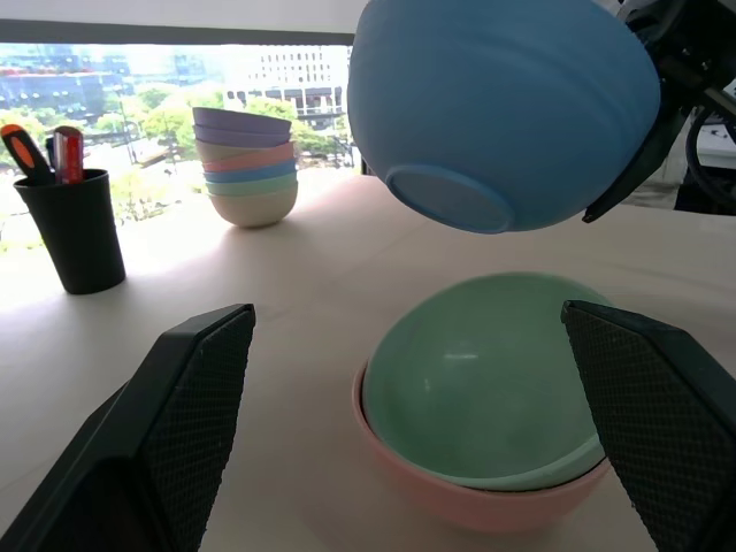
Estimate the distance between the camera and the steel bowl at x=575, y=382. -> not visible
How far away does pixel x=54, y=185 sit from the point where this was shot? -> roughly 42.3 centimetres
